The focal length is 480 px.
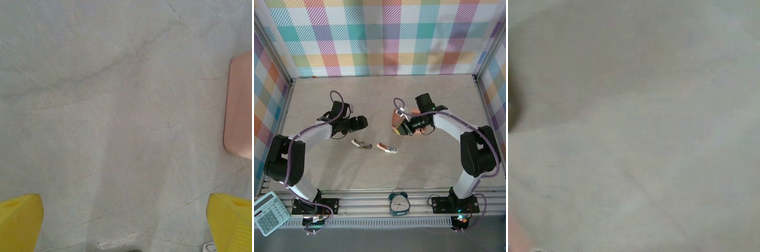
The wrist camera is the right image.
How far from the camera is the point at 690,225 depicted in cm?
19.4

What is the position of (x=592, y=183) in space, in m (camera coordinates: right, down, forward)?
(-0.019, 0.026, 0.213)

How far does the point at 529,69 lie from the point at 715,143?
10.3 centimetres

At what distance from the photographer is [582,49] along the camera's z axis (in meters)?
0.239

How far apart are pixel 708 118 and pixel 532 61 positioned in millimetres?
96

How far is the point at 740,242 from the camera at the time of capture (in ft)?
0.613

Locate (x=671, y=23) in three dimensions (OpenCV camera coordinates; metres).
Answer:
(0.017, -0.047, 0.229)

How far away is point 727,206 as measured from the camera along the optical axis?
19.3cm

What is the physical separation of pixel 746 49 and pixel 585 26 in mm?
80

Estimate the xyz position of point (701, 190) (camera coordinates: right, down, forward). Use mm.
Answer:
(27, 26, 198)

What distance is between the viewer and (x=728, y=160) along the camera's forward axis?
0.654ft

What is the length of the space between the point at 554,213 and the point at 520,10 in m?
0.116

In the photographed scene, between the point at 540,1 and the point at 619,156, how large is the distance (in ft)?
0.334

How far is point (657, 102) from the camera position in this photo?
0.217m

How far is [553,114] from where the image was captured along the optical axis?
0.756 feet

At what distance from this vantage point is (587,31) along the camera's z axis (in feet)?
0.793

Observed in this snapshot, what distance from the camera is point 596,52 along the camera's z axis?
9.28 inches

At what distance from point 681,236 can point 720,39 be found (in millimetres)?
88
